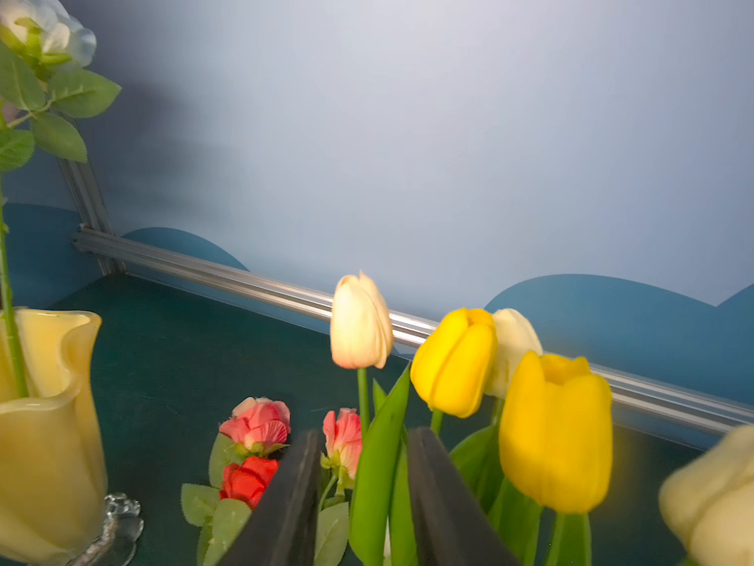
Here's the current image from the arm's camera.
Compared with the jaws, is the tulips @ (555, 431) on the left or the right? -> Right.
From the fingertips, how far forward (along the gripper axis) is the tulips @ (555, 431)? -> About 0.015 m.
